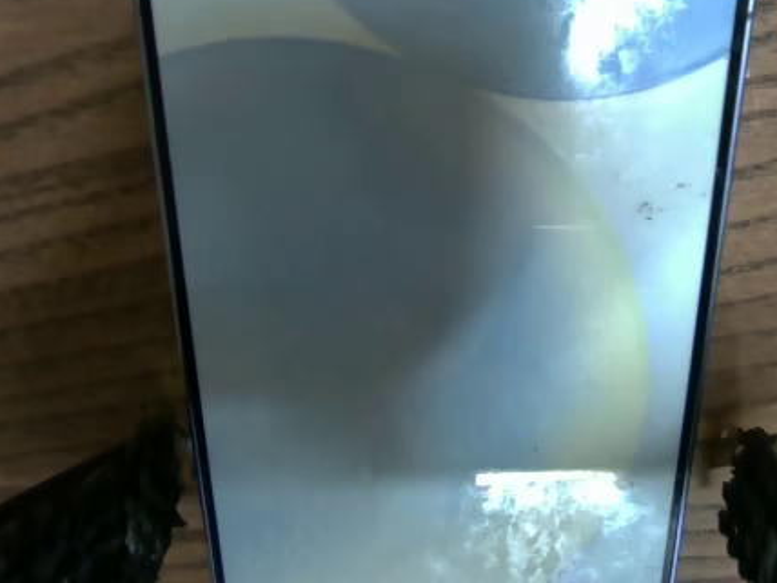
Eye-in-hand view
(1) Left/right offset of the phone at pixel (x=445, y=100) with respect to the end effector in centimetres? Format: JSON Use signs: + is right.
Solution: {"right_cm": -0.1}
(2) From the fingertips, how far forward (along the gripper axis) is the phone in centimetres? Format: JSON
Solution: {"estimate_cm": 0.8}
